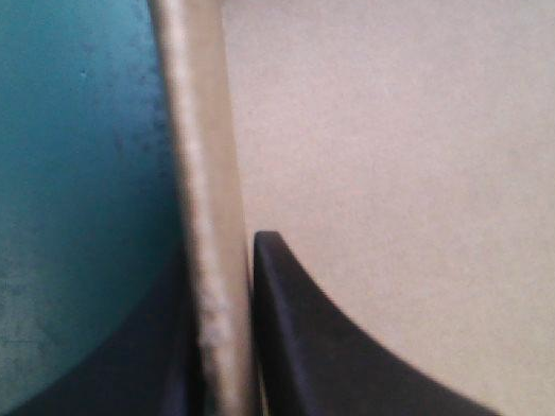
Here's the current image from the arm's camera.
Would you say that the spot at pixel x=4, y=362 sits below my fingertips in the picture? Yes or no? Yes
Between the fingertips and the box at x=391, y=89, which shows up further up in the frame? The box at x=391, y=89
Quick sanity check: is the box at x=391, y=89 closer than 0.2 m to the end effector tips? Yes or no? Yes
